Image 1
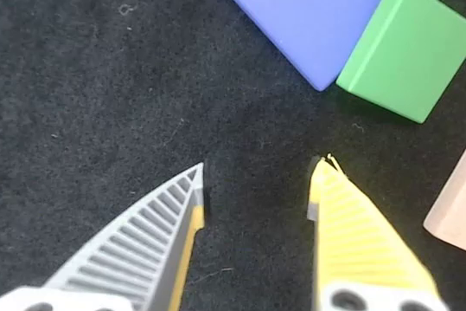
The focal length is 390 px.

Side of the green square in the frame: right.
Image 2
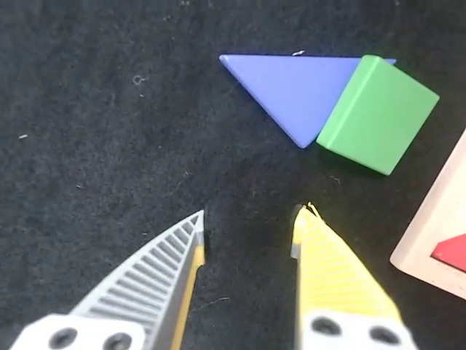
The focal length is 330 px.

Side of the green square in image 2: right.
